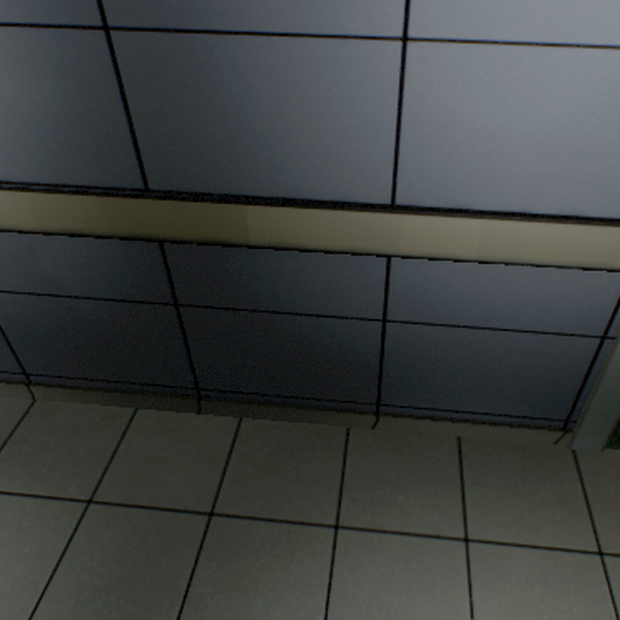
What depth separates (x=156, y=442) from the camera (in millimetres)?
2423

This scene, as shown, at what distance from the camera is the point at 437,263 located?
1.83m

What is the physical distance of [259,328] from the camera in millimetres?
2152

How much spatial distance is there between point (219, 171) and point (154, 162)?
21 centimetres

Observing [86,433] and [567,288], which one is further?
[86,433]

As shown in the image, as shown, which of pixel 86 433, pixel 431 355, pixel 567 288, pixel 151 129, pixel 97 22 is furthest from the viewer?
pixel 86 433

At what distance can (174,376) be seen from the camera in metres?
2.42

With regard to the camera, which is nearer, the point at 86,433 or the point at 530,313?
the point at 530,313

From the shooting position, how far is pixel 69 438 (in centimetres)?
246

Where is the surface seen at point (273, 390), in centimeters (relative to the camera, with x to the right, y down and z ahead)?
(-16, 36, 238)

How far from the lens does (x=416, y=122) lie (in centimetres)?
154

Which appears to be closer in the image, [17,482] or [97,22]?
[97,22]

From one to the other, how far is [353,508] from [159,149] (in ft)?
4.95

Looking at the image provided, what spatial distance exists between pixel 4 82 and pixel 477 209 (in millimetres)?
1483

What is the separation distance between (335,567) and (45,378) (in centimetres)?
158

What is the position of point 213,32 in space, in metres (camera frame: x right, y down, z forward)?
(-0.26, -0.75, 1.48)

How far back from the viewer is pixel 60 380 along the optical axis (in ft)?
8.38

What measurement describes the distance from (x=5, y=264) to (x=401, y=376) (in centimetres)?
162

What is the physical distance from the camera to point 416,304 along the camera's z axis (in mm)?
1956

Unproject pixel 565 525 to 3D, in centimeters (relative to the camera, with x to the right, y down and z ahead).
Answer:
(101, 85, 202)

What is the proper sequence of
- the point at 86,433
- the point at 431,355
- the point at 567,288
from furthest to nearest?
the point at 86,433 > the point at 431,355 > the point at 567,288

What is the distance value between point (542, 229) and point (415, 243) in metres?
0.39

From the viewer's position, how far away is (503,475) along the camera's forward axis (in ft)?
7.25
